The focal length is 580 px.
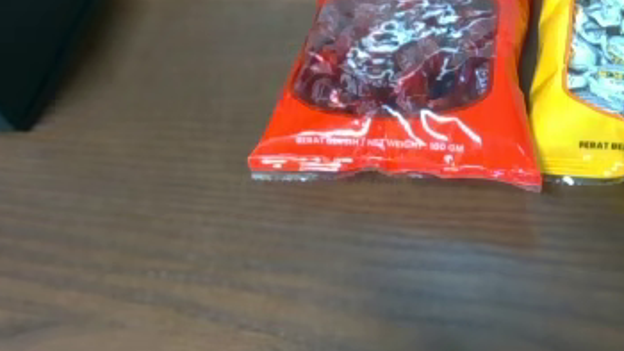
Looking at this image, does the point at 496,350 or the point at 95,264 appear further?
the point at 95,264

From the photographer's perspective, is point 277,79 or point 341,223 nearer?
point 341,223

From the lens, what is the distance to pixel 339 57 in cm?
23.7

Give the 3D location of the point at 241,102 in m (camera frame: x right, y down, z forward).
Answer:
(-0.031, -0.033, 0.274)

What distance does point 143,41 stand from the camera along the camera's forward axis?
30.8 centimetres

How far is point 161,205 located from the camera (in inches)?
9.77

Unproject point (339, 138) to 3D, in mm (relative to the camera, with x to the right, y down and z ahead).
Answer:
(11, -14, 219)

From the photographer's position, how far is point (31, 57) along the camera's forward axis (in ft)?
0.938

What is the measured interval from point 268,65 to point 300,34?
24 mm

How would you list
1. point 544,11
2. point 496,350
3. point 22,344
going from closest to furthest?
point 496,350, point 22,344, point 544,11

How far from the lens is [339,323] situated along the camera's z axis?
20.5 centimetres

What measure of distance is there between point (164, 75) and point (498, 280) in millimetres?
185

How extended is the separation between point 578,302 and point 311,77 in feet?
0.437

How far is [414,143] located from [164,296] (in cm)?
10.9

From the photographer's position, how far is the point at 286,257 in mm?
224

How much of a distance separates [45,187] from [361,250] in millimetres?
141

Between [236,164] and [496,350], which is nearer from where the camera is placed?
[496,350]

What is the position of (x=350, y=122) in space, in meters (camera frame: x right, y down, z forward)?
(0.015, -0.020, 0.220)

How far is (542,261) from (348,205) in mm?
78

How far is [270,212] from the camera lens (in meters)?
0.236

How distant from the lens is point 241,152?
25.7 centimetres

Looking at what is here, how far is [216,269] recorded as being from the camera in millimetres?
226

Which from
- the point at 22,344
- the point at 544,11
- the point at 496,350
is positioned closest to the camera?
the point at 496,350
